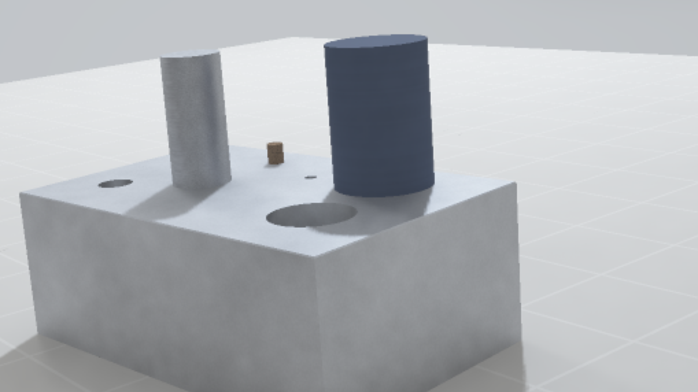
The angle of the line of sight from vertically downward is 76 deg.
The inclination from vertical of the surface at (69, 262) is 0 deg.
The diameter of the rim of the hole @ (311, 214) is 3.3 cm.
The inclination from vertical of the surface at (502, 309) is 0 deg.
